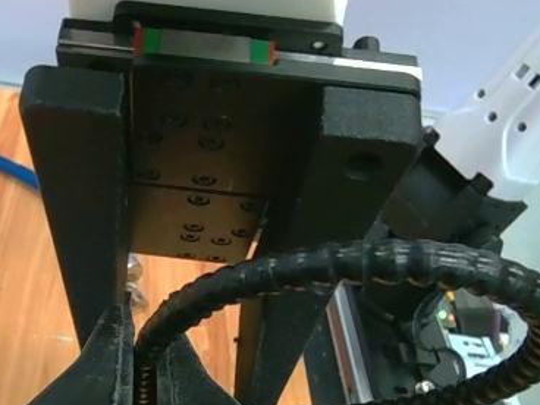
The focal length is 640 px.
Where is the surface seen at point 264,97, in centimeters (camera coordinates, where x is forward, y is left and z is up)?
(14.2, 0.2, 2.3)

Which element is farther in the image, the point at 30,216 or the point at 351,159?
the point at 30,216

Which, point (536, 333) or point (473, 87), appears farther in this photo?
point (473, 87)

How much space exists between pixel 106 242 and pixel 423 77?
2.269 feet

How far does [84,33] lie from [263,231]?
7.5 cm

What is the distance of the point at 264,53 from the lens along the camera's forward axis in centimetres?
13.8

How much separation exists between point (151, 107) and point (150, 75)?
11 millimetres

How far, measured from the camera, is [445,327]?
1.846ft

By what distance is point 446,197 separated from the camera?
0.44 metres

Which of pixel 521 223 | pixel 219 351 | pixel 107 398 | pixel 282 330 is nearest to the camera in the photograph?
pixel 107 398

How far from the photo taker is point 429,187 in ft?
1.47

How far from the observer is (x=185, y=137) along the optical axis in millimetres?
155

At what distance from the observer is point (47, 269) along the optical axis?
0.46m

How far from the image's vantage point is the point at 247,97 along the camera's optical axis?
0.14 m

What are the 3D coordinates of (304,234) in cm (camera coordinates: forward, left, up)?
(15.3, -0.7, -0.8)

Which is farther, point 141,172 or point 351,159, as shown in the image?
point 141,172

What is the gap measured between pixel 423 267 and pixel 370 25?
666 millimetres

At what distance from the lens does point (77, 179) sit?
137 millimetres

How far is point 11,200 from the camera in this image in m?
0.50

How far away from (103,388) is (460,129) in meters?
0.38

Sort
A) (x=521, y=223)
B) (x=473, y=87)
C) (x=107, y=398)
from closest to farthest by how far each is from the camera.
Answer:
(x=107, y=398) → (x=521, y=223) → (x=473, y=87)

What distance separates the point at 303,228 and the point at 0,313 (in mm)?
340

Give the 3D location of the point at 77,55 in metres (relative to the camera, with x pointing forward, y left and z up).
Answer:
(0.133, 0.041, 0.032)
